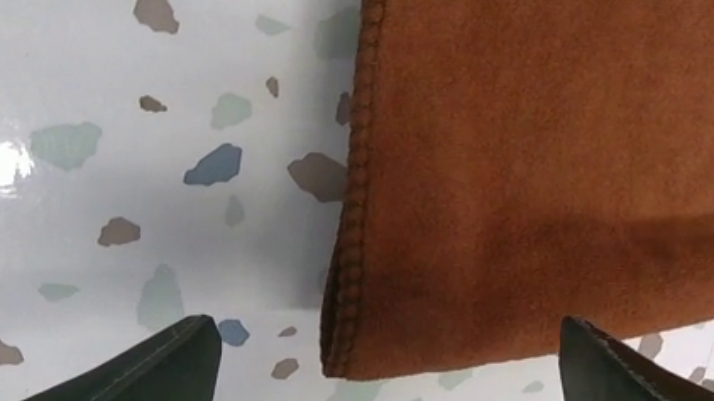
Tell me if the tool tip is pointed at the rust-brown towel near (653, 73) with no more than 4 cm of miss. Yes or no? no
